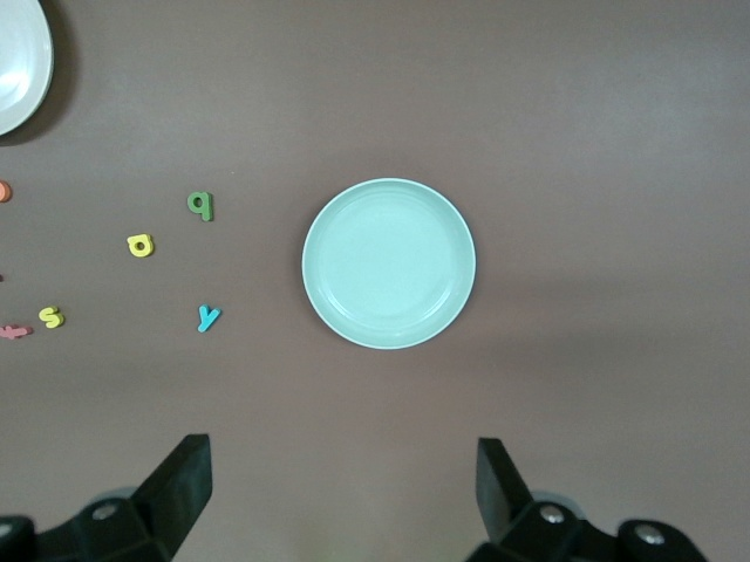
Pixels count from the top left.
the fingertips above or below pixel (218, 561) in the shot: above
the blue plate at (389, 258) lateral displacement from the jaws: 2.8 cm right
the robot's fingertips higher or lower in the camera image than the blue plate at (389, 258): lower
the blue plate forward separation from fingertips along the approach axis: 38.3 cm
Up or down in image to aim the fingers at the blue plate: up
